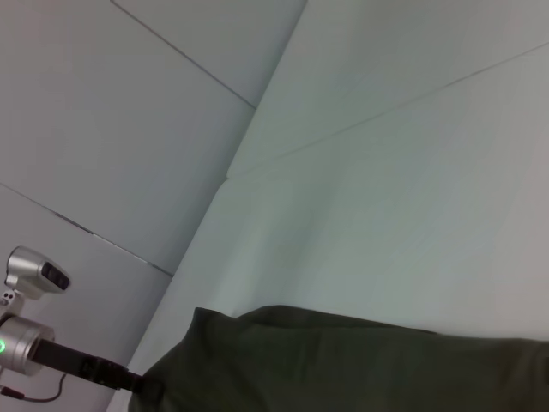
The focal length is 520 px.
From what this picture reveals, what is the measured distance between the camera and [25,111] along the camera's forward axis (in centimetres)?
94.0

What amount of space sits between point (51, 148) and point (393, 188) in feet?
2.236

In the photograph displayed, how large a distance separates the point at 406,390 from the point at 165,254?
2.501 ft

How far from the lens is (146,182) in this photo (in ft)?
3.438

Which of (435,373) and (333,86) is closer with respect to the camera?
(435,373)

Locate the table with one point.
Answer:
(412,172)

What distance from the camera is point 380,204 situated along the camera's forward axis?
21.82 inches

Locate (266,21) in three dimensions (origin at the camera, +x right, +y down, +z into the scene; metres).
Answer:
(-0.029, -0.425, 1.192)

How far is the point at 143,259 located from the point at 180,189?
16.2 cm

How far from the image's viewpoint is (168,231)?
1066mm

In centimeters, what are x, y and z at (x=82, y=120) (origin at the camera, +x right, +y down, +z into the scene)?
(-37.1, -16.6, 99.0)

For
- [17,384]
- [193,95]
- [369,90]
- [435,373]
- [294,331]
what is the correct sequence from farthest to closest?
[193,95] → [17,384] → [369,90] → [294,331] → [435,373]

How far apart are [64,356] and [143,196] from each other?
480mm

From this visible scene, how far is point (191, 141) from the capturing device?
3.602 ft

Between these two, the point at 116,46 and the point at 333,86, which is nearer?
the point at 333,86

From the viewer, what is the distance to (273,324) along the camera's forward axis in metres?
0.561

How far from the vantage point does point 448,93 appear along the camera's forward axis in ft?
1.859

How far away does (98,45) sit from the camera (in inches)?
39.52
